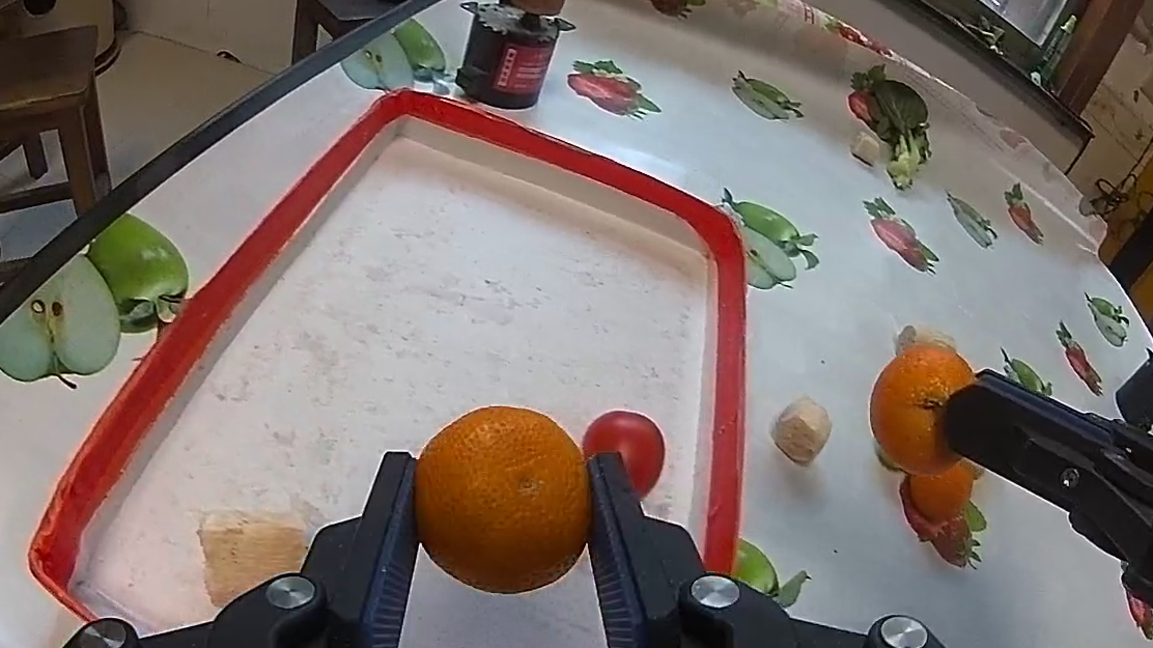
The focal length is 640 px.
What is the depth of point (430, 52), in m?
0.416
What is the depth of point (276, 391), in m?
0.227
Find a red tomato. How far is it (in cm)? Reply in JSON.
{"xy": [644, 456], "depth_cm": 22.0}
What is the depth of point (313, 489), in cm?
20.5
